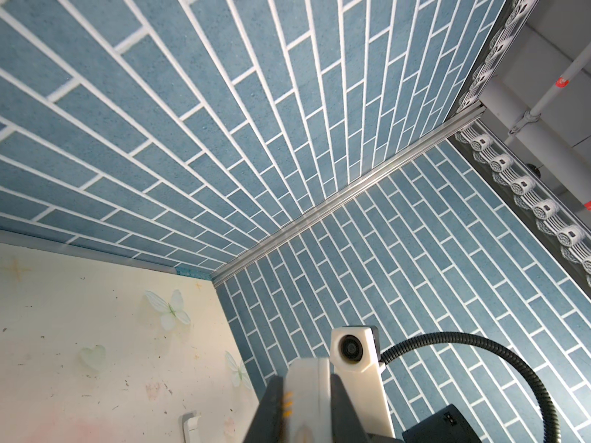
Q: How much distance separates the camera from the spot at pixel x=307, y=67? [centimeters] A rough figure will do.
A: 37 cm
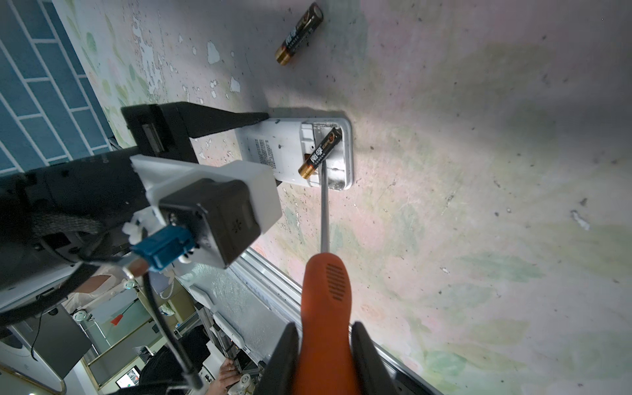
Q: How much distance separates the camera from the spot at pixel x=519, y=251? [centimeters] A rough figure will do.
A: 14 cm
